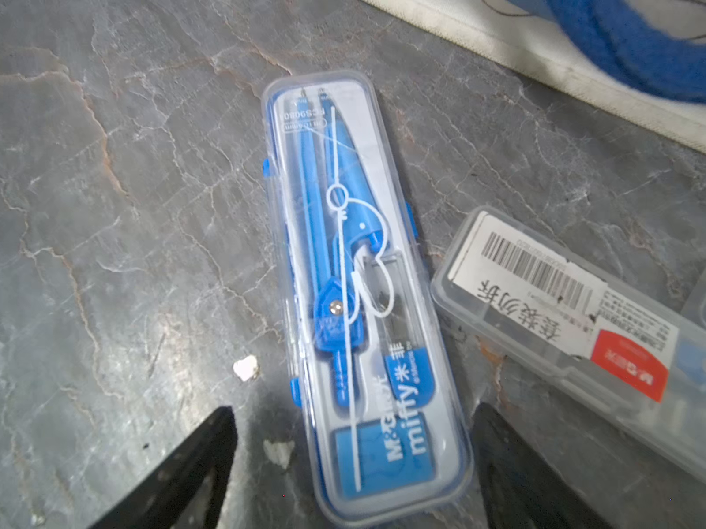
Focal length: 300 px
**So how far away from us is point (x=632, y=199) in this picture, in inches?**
5.3 inches

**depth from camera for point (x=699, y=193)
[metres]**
0.137 metres

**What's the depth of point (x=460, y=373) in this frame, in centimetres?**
11.4 centimetres

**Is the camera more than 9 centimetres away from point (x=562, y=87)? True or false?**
True

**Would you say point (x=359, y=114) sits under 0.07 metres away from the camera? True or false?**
False

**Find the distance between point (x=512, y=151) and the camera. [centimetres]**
14.0 centimetres

